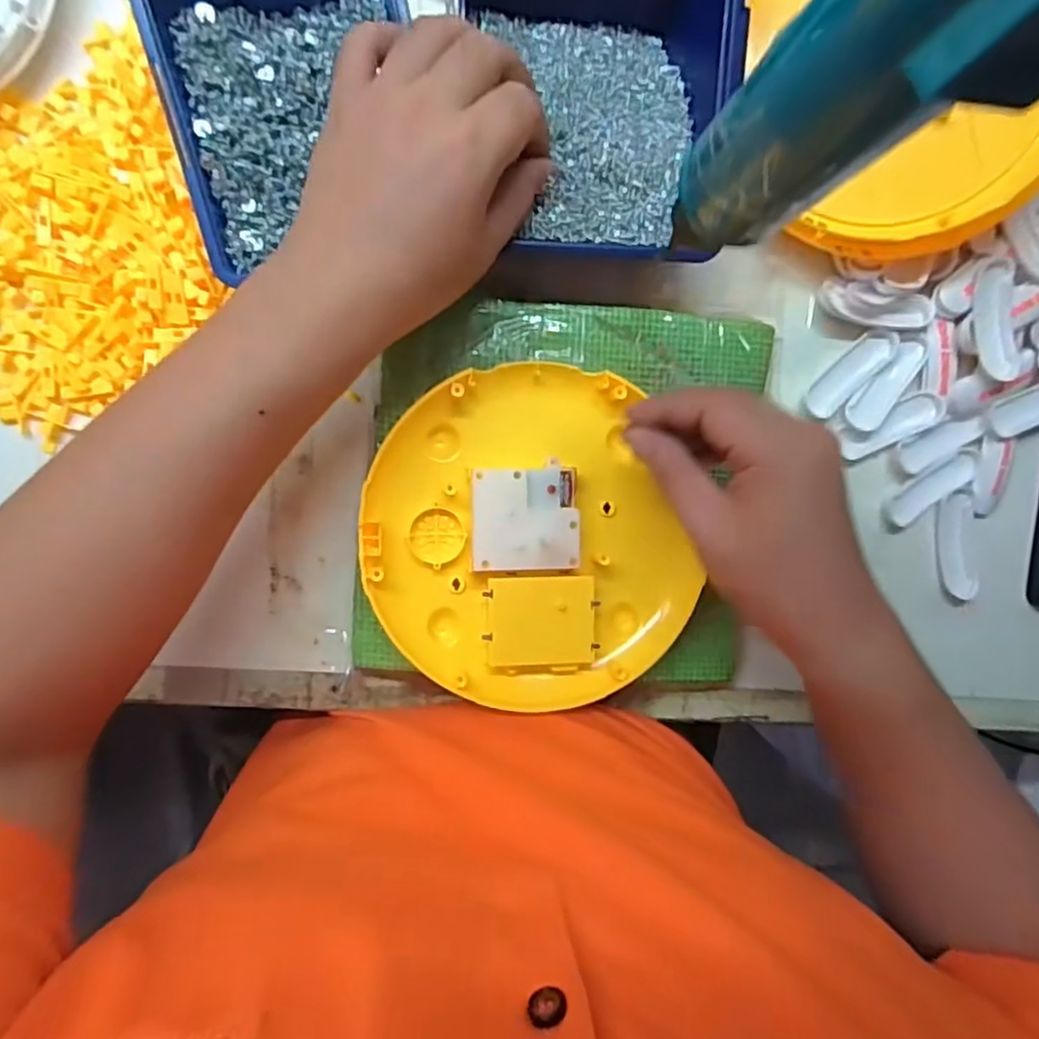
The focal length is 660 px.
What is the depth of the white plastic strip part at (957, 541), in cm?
42.2
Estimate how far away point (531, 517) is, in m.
0.346
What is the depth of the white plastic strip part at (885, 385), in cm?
41.2
